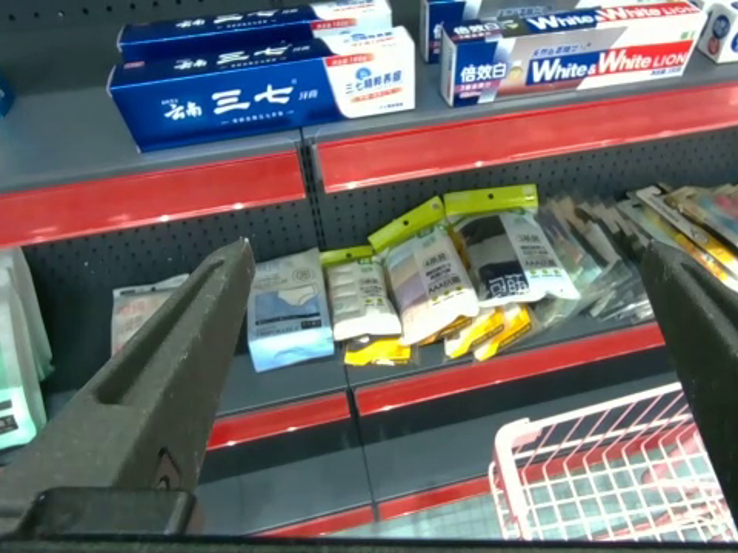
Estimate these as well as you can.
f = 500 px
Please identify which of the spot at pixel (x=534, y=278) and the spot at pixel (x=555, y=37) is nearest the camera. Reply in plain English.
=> The nearer one is the spot at pixel (x=555, y=37).
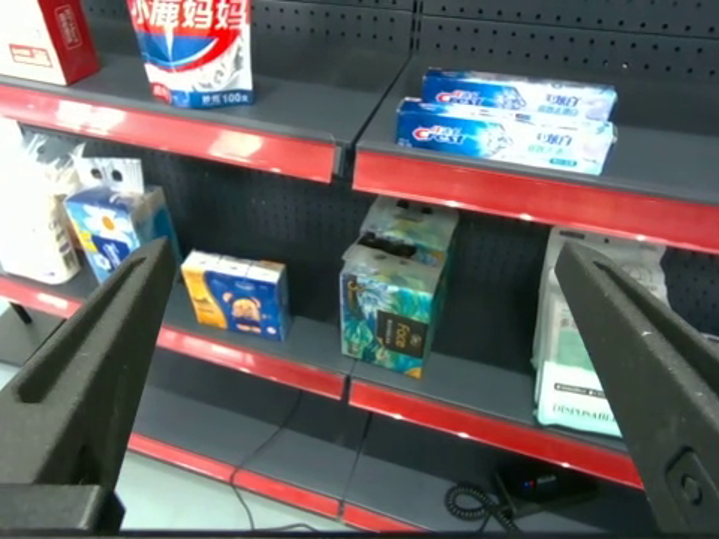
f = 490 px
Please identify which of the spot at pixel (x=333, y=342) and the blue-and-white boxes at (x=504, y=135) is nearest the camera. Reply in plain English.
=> The nearer one is the blue-and-white boxes at (x=504, y=135).
